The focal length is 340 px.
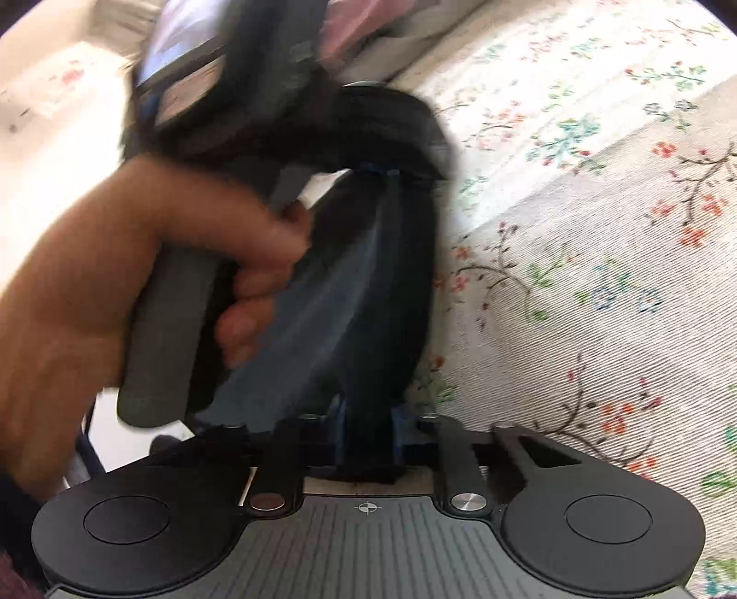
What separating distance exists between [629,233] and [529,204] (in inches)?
2.48

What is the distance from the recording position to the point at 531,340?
137 mm

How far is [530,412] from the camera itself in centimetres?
12.5

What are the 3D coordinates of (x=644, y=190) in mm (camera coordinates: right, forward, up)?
(118, 109, 55)

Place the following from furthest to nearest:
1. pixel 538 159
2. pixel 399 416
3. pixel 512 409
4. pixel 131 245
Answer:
1. pixel 538 159
2. pixel 512 409
3. pixel 399 416
4. pixel 131 245

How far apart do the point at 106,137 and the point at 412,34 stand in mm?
1883

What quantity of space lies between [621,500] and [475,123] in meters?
0.269

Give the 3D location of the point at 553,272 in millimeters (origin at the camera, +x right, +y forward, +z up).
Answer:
(81, 139, 20)

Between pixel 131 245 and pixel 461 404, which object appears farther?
pixel 461 404

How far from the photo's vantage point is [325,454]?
88 mm

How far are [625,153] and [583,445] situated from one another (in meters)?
0.137

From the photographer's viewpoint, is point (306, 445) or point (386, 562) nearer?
point (386, 562)

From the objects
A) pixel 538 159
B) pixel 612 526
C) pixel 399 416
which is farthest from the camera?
pixel 538 159

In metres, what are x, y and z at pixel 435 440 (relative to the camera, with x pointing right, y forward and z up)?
(0.016, 0.085, -0.032)

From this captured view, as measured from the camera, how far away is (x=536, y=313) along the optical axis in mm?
140

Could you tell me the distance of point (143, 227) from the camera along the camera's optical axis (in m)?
0.080

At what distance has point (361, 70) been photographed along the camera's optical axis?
17.71 inches

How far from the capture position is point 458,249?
0.643ft

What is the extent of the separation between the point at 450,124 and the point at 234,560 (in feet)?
1.043

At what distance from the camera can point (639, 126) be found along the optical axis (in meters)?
0.117

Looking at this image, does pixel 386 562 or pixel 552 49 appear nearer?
pixel 386 562

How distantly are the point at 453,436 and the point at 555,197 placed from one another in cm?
13.4

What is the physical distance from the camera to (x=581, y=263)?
5.06 inches
